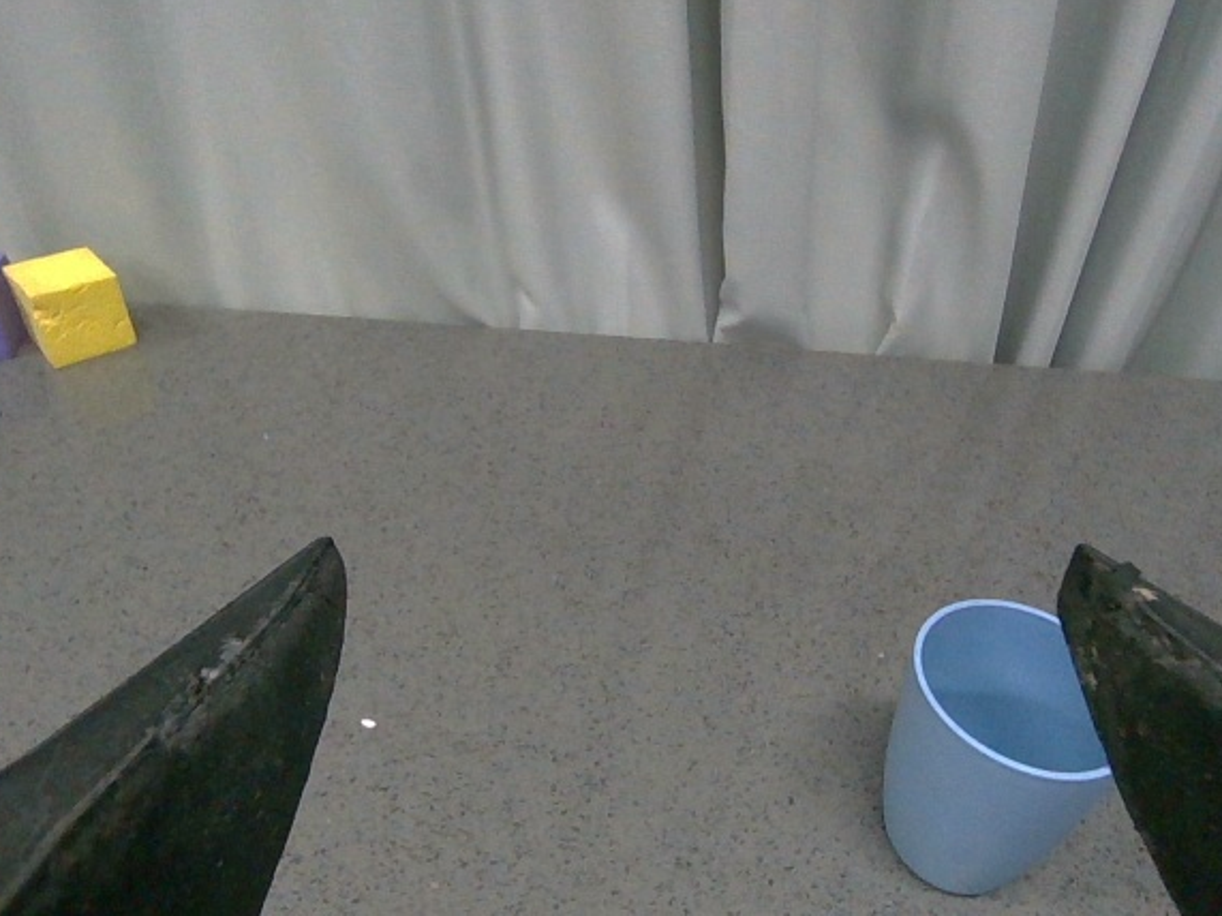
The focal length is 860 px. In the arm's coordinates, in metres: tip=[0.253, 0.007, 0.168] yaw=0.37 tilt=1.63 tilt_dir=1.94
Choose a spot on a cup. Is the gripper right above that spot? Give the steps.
Cup: at (994, 775)
Spot straight below the gripper: below the image
Error right in the image: about 0.118 m
Error up in the image: about 0.113 m
Image right, in the arm's axes = (cos(yaw), sin(yaw)) = (cos(0.37), sin(0.37)) = (0.932, 0.362)
Image up, in the arm's axes = (-sin(yaw), cos(yaw)) = (-0.362, 0.932)
Move = error right * image right + error up * image up = 0.118 * (0.932, 0.362) + 0.113 * (-0.362, 0.932) = (0.069, 0.148) m
New position = tip + move = (0.253, 0.007) + (0.069, 0.148) = (0.322, 0.155) m
Distance to move = sqrt(0.069^2 + 0.148^2) = 0.163 m
Lined up (within 0.02 m)? 0.163 >= 0.02, so no
